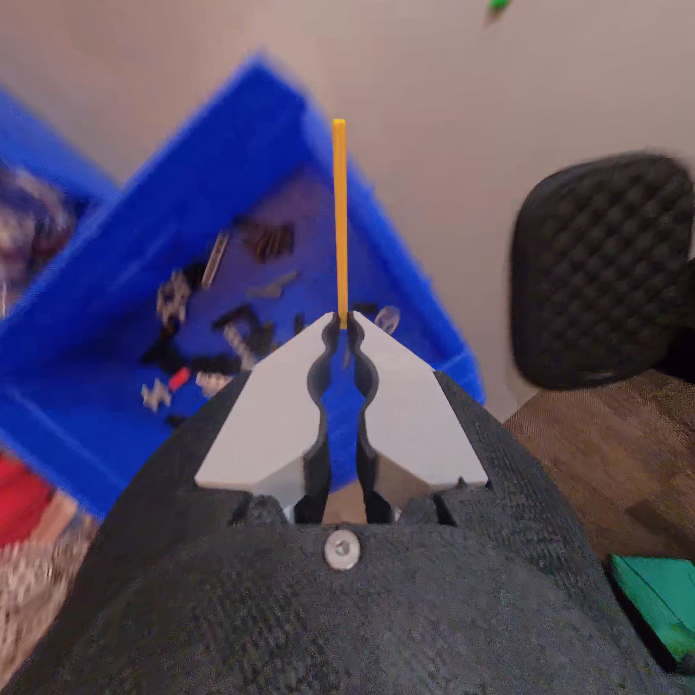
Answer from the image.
The spot at (428, 217) has a depth from the camera of 24 cm.
From the lens, the spot at (380, 124) is about 22 cm away.
Relative to the camera, the spot at (20, 366) is deeper than the spot at (197, 653) by 18 cm.
The actual distance between the spot at (380, 124) and the spot at (623, 264) is close to 21 cm.
The camera is separated from the spot at (623, 264) by 23 cm.
